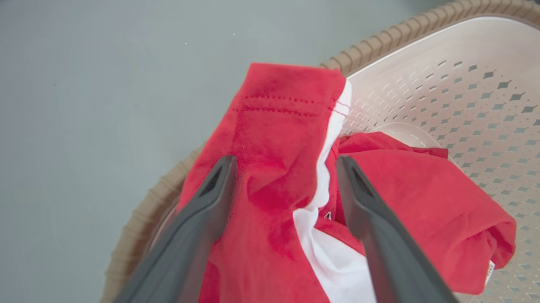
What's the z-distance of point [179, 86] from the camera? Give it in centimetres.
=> 26.3 cm
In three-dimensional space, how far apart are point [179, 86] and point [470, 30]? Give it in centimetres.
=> 24.6 cm
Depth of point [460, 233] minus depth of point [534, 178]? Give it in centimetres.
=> -4.7 cm
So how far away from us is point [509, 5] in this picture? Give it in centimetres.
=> 13.0 cm
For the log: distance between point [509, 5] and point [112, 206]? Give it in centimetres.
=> 31.1 cm
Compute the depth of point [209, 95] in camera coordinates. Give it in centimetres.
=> 26.8 cm
